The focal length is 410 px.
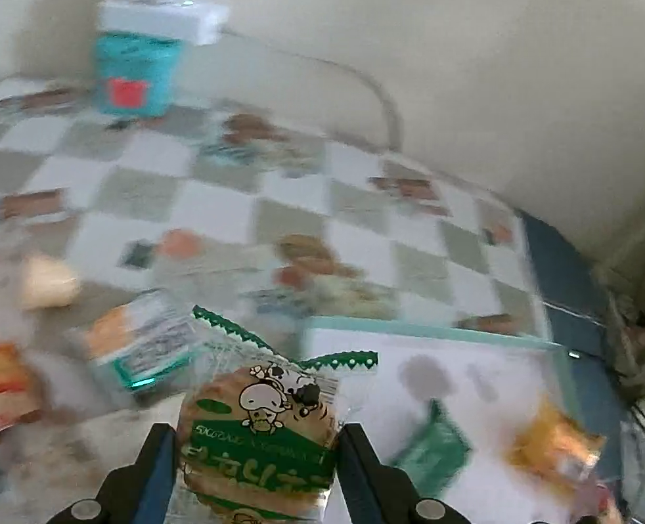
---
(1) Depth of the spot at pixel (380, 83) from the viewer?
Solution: About 17.1 inches.
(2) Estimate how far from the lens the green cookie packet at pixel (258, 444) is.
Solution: It's about 3.7 inches away.
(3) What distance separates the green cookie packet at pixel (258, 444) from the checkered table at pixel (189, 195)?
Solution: Around 10.8 inches, point to point.
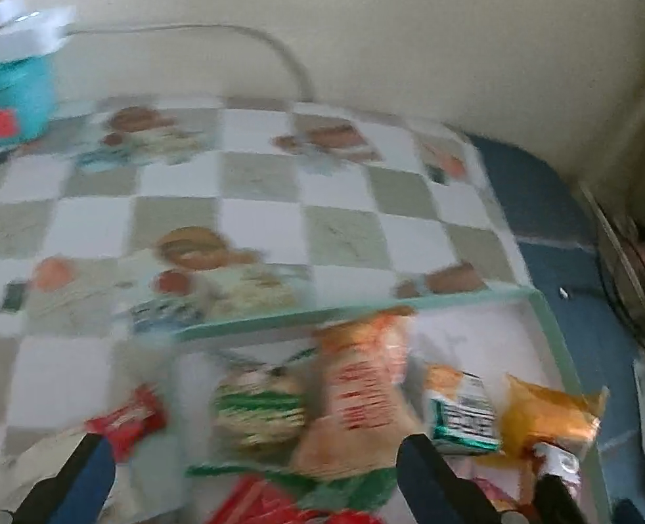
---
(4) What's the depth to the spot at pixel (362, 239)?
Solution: It's about 12.8 inches away.
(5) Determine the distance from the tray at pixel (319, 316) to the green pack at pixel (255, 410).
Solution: They're about 2.9 inches apart.
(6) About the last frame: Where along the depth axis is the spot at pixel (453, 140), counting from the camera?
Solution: Roughly 17.5 inches.
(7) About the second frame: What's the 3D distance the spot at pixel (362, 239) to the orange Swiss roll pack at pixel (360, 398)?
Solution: Just about 6.6 inches.
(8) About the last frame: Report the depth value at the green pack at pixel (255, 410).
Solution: Looks like 7.7 inches.
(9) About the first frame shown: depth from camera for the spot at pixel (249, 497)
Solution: It's roughly 3.5 inches from the lens.
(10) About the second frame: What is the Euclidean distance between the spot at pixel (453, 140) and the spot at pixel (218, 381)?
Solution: 14.8 inches
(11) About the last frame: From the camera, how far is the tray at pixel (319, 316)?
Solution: I'd estimate 9.6 inches.
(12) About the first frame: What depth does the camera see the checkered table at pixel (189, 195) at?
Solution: Looks like 12.9 inches.
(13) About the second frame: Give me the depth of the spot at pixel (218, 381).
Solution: Close to 8.8 inches.
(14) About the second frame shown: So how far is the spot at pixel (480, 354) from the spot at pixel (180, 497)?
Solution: That's roughly 9.3 inches.
